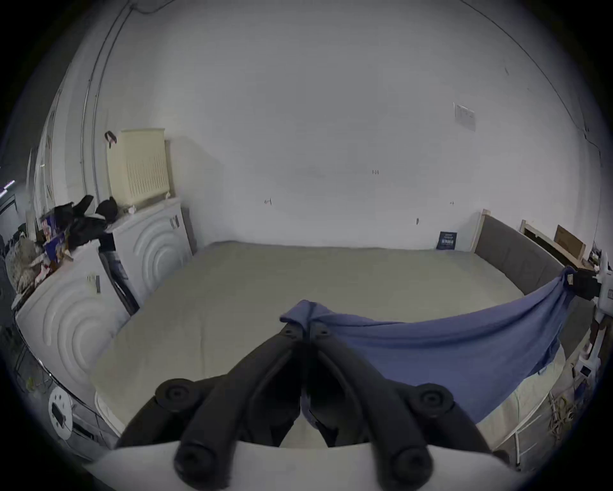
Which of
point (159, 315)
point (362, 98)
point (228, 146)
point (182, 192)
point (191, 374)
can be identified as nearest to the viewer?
point (191, 374)

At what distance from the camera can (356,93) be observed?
752mm

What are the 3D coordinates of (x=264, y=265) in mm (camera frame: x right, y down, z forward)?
(-220, 97, 915)

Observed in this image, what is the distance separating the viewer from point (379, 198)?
1012 mm

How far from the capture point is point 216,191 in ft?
3.50

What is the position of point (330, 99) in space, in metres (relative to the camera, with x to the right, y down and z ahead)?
(0.134, -0.815, 0.784)

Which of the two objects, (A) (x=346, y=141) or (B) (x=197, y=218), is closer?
(A) (x=346, y=141)

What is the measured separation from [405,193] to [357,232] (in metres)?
0.39

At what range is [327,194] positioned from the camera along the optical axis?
103.0 centimetres

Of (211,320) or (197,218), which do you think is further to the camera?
(197,218)

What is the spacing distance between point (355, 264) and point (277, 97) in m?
1.04

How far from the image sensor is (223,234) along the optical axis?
119.6cm

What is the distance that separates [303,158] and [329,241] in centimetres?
52.9

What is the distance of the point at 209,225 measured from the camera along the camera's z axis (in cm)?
117.8

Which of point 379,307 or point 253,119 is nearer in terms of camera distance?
point 379,307

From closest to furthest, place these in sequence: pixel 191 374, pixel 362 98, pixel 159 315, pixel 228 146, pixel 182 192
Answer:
pixel 191 374, pixel 159 315, pixel 362 98, pixel 228 146, pixel 182 192

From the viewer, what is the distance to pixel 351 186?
1.00 m

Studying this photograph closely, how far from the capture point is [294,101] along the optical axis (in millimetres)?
803

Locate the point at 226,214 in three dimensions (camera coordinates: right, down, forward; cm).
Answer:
(-54.1, -21.7, 113.0)

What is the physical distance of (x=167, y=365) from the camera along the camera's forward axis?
0.36 m

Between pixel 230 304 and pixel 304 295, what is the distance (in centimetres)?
29.5

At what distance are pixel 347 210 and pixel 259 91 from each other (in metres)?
0.90

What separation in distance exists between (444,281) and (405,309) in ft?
1.17
